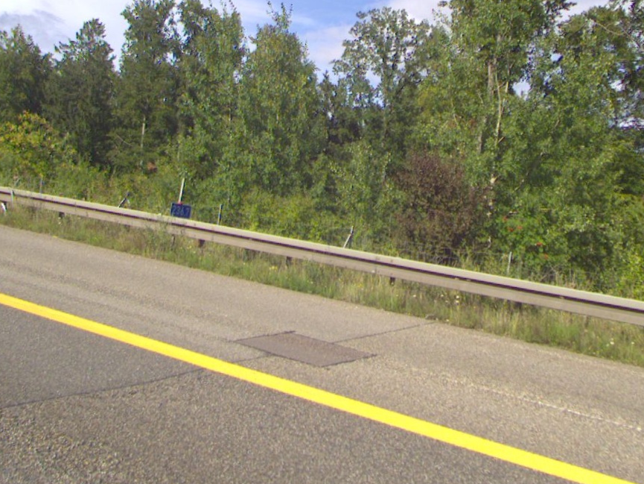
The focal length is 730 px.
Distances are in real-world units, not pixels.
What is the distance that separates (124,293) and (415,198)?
479 inches

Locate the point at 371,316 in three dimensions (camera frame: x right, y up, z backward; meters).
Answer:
(0.66, -0.95, -9.91)

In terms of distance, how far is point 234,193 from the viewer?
28000 mm

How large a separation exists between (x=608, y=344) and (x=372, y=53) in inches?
2652

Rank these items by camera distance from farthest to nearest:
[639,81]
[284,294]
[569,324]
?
[639,81] > [284,294] > [569,324]

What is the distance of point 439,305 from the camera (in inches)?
432

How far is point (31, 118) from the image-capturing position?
34.9 metres

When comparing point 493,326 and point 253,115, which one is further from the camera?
point 253,115

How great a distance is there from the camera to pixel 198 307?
882cm

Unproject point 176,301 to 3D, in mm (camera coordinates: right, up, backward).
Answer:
(-1798, -692, -9070)

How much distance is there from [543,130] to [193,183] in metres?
13.9

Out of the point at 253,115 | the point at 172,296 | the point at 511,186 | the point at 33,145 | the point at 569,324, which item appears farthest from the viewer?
the point at 33,145

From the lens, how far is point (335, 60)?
7346 cm

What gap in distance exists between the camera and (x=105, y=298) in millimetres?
8602

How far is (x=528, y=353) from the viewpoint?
8.77 metres

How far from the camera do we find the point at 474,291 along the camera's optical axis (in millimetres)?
10627

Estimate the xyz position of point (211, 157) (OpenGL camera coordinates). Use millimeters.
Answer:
(-4363, 3204, -28692)

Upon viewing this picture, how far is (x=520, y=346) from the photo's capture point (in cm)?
917

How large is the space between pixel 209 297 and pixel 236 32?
21.4 m

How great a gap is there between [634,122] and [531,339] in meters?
53.2

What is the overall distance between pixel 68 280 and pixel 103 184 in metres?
20.8

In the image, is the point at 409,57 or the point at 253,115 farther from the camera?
the point at 409,57
